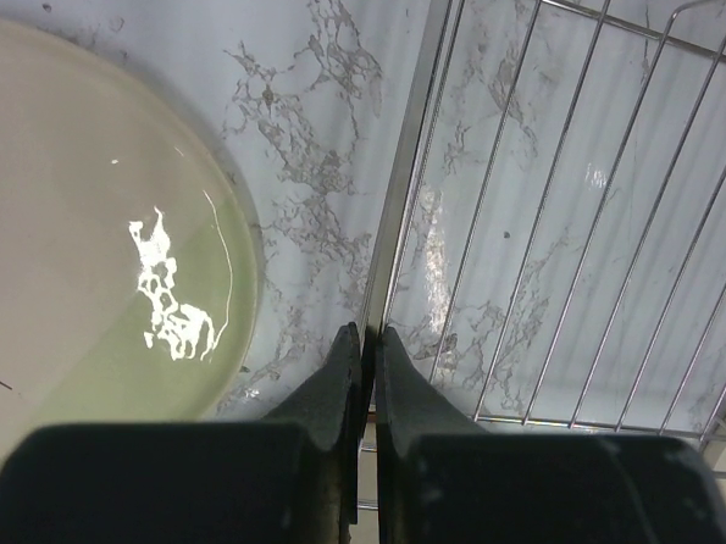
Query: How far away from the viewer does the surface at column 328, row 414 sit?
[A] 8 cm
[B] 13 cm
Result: [A]
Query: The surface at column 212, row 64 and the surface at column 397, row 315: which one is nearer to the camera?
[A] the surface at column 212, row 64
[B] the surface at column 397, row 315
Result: [A]
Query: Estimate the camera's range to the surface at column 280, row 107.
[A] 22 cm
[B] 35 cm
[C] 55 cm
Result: [A]
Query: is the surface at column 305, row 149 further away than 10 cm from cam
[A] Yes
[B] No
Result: [A]
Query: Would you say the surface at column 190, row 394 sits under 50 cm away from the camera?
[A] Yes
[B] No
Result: [A]
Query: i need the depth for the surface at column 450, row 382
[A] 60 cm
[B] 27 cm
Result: [B]
